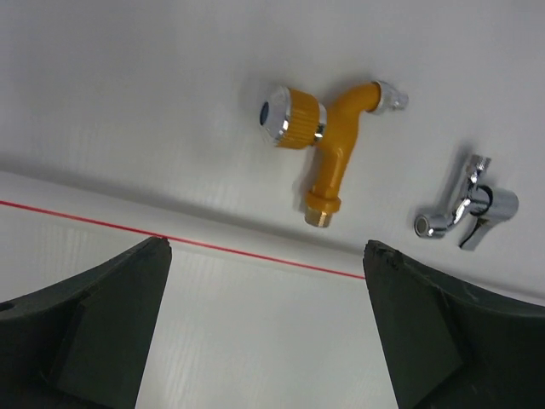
Would the silver faucet @ (492,204) require a move to the left to line up with the stationary gripper?
Answer:
yes
Seen in the photo, is the silver faucet @ (492,204) positioned left or right of the orange-gold faucet @ (298,123)?
Answer:
right
Does a 5.4 centimeters forward stroke of the gripper leave the fingertips short of the silver faucet @ (492,204)?
Answer:
yes
Regarding the picture, is the silver faucet @ (492,204) down or up from the orange-gold faucet @ (298,123)?
Answer:
down
